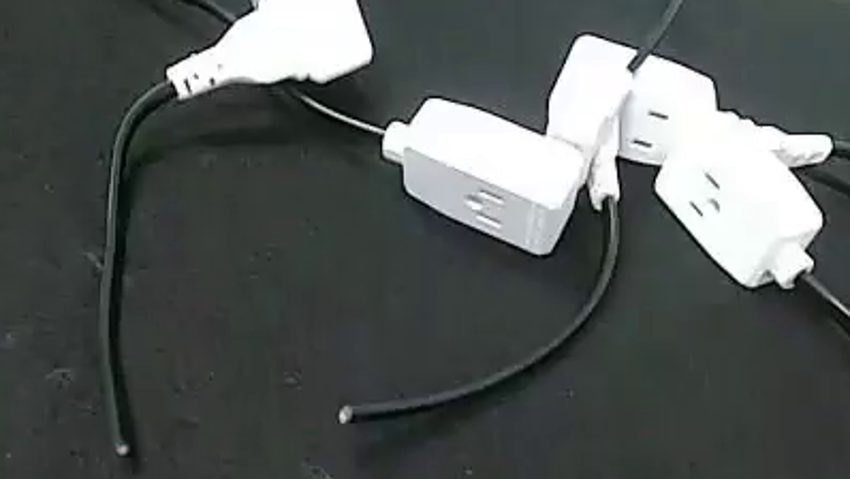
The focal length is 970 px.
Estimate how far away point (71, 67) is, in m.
0.291
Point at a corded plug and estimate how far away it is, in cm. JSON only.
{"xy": [302, 31], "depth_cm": 27.7}
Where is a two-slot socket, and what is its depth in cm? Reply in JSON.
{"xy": [488, 206], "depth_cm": 27.1}
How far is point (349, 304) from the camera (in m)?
0.254
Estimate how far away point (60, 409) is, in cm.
21.6
